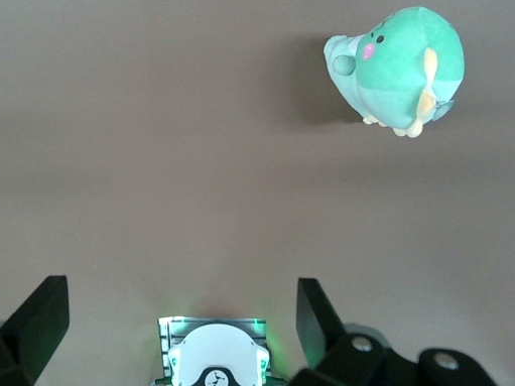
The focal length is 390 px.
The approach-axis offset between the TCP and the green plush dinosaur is twenty-three centimetres.
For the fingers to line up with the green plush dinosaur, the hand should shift twenty centimetres right.
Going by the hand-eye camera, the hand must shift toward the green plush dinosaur up.
